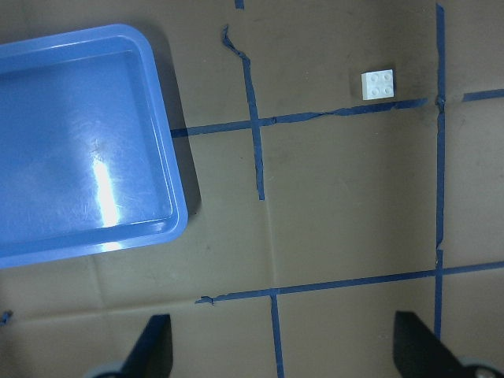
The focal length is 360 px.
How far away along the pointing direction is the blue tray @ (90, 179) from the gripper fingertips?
Estimated 32.3 centimetres.
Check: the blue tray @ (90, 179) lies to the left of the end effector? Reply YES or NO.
YES.
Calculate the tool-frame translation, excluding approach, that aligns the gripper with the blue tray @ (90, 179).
It's 22.7 centimetres left and 4.2 centimetres up.
